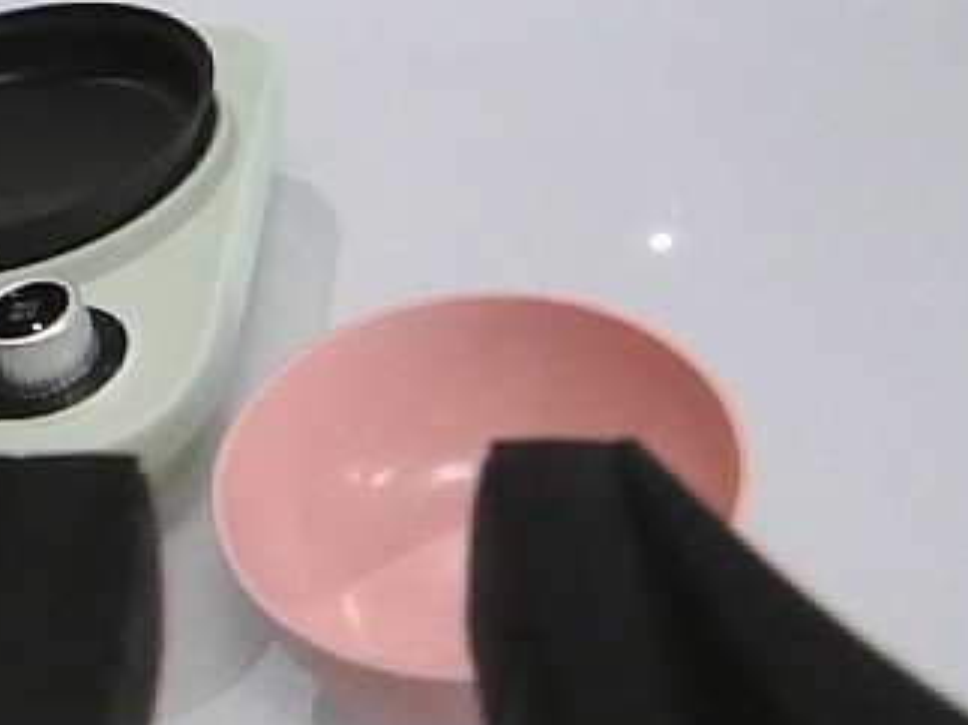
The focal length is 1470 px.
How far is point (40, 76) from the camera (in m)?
0.595
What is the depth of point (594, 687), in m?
0.081
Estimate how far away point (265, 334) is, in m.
0.519
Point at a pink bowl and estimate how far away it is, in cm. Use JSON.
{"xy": [352, 456], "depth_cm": 41.5}
